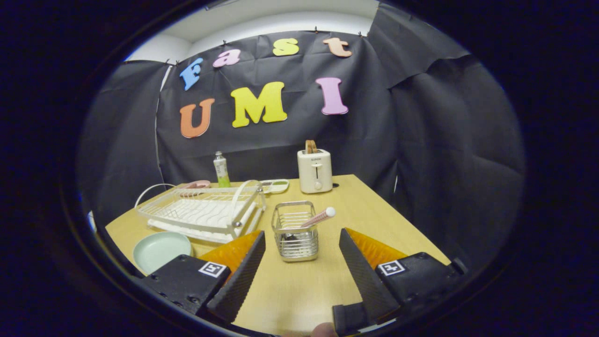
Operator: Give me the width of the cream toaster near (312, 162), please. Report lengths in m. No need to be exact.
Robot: 0.11
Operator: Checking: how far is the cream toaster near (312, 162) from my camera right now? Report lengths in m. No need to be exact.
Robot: 0.48
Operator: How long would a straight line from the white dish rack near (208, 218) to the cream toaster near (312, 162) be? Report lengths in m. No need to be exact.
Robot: 0.39
